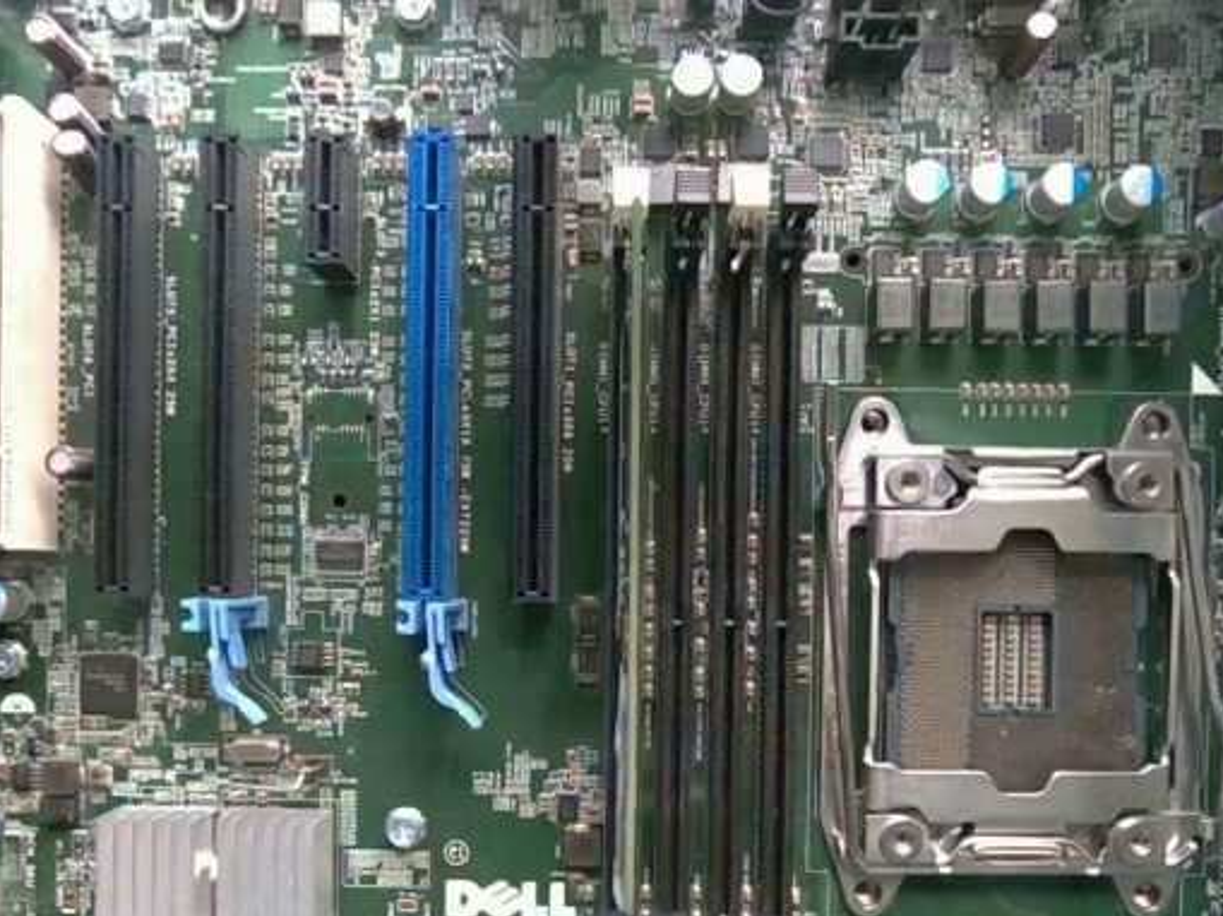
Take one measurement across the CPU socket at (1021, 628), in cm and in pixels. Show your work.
Physical span: about 8.5 cm
Endpoints: (1019, 872), (1023, 449)
Span in pixels = sqrt((1023 - 1019)^2 + (872 - 449)^2) = 423 px
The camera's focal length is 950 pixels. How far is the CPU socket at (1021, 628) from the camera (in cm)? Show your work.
Distance = focal length * physical span / span in pixels = 950 * 8.5 / 423 = 19.1 cm
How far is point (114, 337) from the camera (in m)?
0.187
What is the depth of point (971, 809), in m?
0.187
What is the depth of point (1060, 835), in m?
0.189
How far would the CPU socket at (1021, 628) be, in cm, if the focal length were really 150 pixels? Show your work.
Distance = focal length * physical span / span in pixels = 150 * 8.5 / 423 = 3.0 cm
